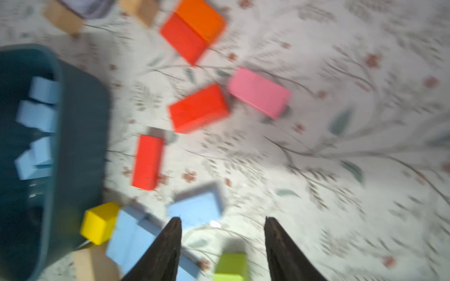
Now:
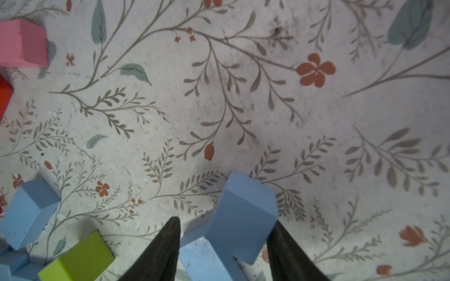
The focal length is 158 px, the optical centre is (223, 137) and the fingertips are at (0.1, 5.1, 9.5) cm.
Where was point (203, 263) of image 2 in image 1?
out of view
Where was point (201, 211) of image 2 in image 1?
out of view
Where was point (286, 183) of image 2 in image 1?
out of view
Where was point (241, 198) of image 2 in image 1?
out of view
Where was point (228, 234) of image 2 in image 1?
out of view
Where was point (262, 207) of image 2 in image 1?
out of view
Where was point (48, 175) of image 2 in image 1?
[222, 188]
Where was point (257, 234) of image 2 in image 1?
out of view
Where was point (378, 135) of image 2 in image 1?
out of view
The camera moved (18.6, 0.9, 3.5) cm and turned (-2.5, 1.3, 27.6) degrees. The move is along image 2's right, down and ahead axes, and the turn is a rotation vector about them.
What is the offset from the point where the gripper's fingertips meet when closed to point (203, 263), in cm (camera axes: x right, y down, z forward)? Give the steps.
In image 1: out of view, so can't triangulate
Depth ≈ 10.6 cm
Right of the camera ≈ -1.4 cm
Down from the camera ≈ 7.9 cm
Offset = (right, down, depth) - fingertips = (-1.4, 7.9, 10.6) - (0.1, 5.1, 9.5) = (-1.5, 2.8, 1.1) cm
Between the fingers? no
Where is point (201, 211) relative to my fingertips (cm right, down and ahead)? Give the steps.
In image 1: out of view, so can't triangulate
Depth ≈ 11.8 cm
Right of the camera ≈ -1.6 cm
Down from the camera ≈ 5.2 cm
Offset = (right, down, depth) - fingertips = (-1.6, 5.2, 11.8) - (0.1, 5.1, 9.5) = (-1.7, 0.1, 2.3) cm
Between the fingers? no
